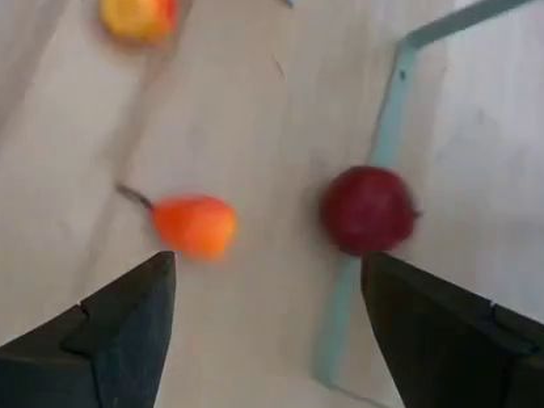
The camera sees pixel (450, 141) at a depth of 13 inches.
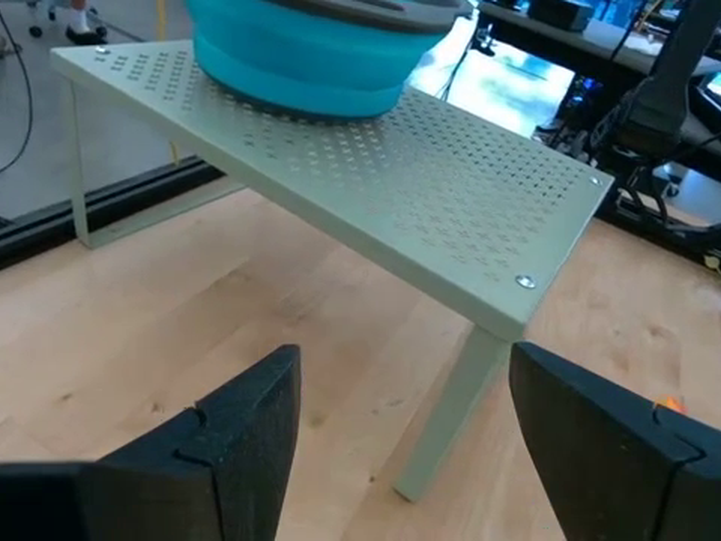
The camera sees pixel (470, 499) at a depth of 12 inches.
